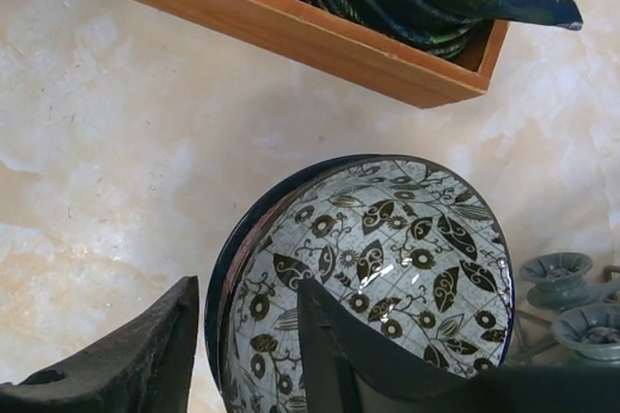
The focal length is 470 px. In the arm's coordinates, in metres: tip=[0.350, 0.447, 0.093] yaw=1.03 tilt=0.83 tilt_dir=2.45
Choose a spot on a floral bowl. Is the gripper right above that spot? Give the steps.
Floral bowl: at (368, 287)
Spot straight below the gripper: (226, 254)
Offset right in the picture ≈ 0.055 m
Offset up in the picture ≈ -0.010 m
Picture right, in the arm's axes = (cos(yaw), sin(yaw)) = (cos(1.03), sin(1.03)) = (0.515, 0.857)
Picture up, in the arm's axes = (-sin(yaw), cos(yaw)) = (-0.857, 0.515)
Move = offset right × picture right + offset up × picture up = 0.055 × (0.515, 0.857) + (-0.010) × (-0.857, 0.515) = (0.037, 0.042) m
Goal = tip + move = (0.350, 0.447) + (0.037, 0.042) = (0.387, 0.489) m
Distance to move = √(0.037² + 0.042²) = 0.056 m
Lined up (within 0.02 m)? 0.056 ≥ 0.02, so no
